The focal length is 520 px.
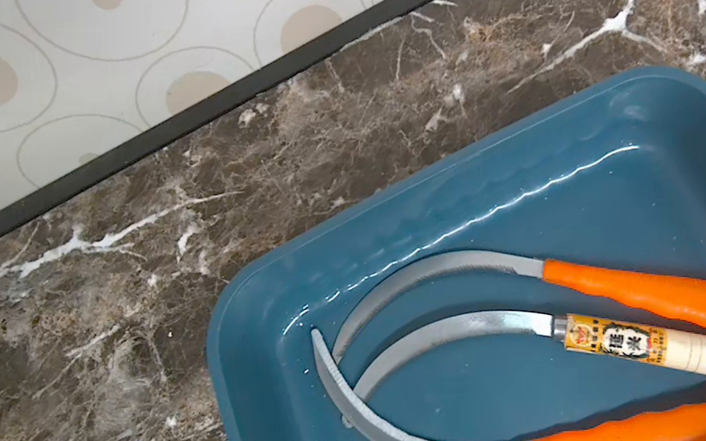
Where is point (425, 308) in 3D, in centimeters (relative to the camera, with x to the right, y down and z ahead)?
(5.4, 6.0, 37.1)

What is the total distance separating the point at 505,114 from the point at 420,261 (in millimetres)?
129

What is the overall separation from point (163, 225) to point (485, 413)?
0.954 feet

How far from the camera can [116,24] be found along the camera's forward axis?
42.8cm

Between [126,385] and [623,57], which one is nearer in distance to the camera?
[623,57]

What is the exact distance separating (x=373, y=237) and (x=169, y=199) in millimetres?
187

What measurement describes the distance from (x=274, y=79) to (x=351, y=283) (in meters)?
0.194

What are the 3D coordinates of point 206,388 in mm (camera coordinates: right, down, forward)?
(-105, 119, 407)

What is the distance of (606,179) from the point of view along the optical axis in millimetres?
356

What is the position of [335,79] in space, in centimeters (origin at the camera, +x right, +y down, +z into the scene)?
(-1.0, -10.7, 45.4)

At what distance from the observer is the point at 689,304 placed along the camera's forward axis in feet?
0.999

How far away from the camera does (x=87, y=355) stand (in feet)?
1.454

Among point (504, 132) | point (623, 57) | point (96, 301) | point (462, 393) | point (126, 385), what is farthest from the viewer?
point (96, 301)

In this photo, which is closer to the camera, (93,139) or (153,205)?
(153,205)

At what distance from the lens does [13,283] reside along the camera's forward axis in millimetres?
482

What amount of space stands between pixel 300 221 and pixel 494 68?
7.53 inches

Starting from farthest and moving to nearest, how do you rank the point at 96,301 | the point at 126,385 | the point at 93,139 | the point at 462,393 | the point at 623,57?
the point at 93,139
the point at 96,301
the point at 126,385
the point at 623,57
the point at 462,393

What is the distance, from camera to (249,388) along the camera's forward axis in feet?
1.138

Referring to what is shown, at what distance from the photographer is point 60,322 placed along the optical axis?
45.9 cm

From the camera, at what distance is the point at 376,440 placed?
351mm

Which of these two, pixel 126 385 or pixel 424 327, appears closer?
pixel 424 327

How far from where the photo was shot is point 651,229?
338mm

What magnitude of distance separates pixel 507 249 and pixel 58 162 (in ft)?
1.290
